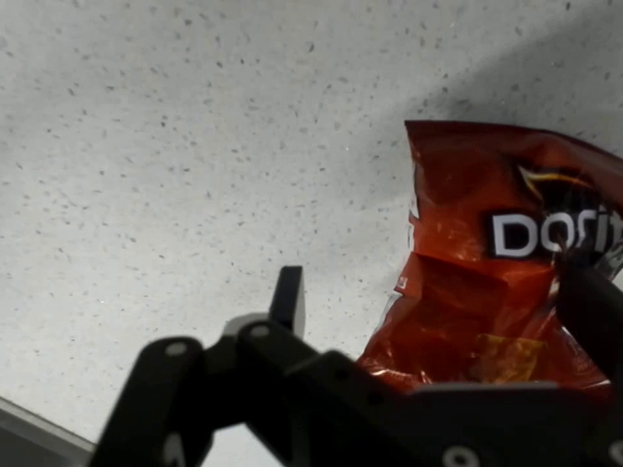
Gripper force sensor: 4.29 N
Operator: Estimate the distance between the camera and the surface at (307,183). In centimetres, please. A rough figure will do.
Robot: 22 cm
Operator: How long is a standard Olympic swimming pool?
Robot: An Olympic swimming pool is 50 metres long.
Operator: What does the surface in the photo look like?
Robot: Pale grey with dark speckles
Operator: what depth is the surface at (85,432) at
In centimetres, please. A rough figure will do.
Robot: 40 cm
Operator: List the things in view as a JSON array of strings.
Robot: ["red Doritos bag", "black robot gripper", "speckled pale surface"]
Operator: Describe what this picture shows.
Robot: A black gripper is over a pale speckled surface, next to a shiny red Doritos bag.
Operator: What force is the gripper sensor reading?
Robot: 4.29 N
